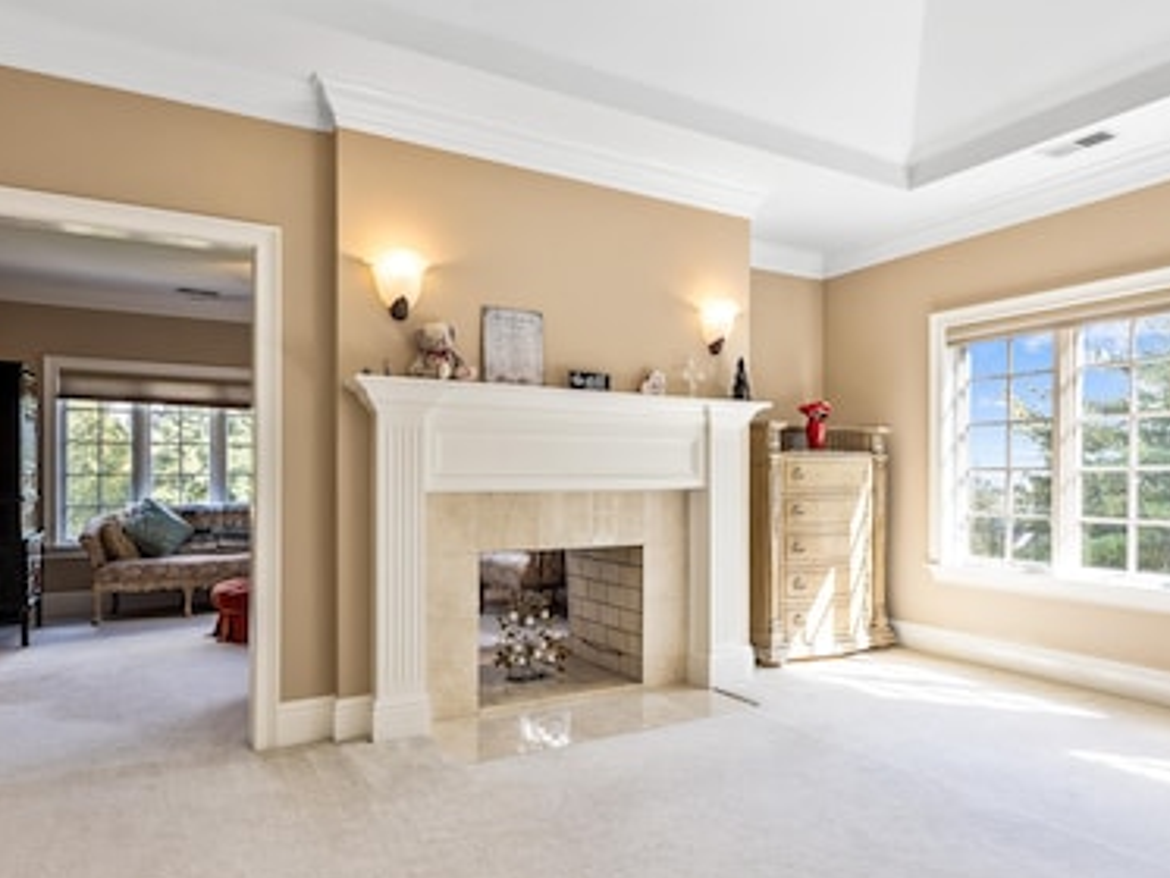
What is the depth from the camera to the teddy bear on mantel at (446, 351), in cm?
382.2
